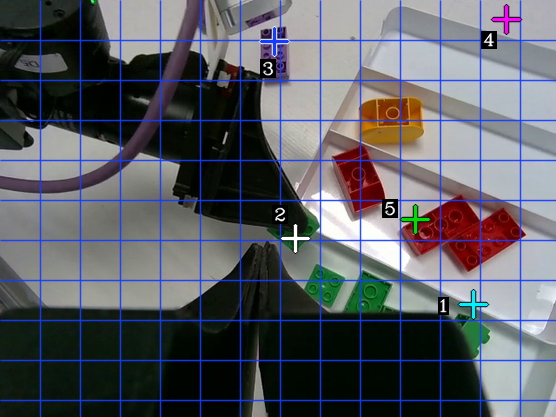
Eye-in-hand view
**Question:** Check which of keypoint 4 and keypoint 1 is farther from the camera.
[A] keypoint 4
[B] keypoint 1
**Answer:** A

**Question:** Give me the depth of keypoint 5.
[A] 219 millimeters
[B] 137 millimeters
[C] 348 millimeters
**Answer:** C

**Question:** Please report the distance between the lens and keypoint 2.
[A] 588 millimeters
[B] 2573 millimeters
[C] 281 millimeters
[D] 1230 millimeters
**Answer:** C

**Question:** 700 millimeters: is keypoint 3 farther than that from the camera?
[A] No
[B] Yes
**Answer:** A

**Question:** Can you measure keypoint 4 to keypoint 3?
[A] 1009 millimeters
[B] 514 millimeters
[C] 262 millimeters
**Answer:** C

